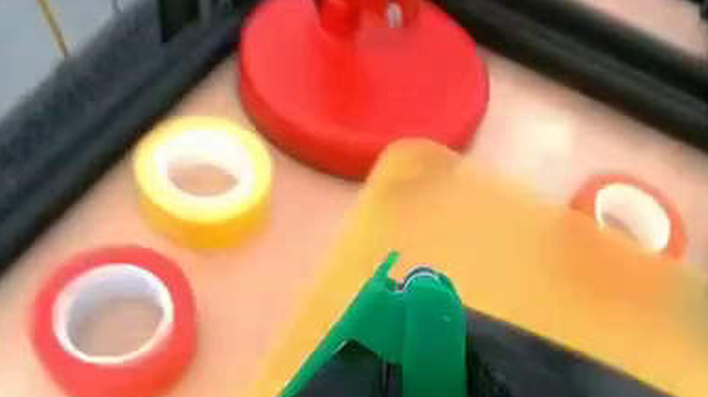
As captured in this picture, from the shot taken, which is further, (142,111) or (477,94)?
(477,94)

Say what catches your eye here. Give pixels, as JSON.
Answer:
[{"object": "red tape ring", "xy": [114, 324]}, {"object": "yellow tape ring", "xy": [206, 177]}, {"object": "orange tape ring", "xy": [629, 215]}]

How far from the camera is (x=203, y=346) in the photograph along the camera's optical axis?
0.250 meters

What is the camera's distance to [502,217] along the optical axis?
28.3 centimetres

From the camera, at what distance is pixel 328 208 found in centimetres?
30.8

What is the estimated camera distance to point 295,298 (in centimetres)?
27.2

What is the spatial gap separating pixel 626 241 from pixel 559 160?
0.258 ft

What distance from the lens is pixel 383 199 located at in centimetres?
24.3

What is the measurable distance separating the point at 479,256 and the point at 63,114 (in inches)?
8.50

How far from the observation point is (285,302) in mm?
270

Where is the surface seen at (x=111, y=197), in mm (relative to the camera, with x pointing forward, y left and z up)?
(287, 116, 0)

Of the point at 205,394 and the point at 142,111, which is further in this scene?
the point at 142,111

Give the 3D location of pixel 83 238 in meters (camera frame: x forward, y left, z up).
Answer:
(0.272, 0.123, -0.018)

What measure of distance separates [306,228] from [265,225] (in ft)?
0.065

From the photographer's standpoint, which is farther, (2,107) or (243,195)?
(2,107)

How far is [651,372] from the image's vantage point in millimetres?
283

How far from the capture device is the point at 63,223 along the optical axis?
0.900 feet

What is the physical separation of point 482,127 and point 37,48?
146.1 centimetres
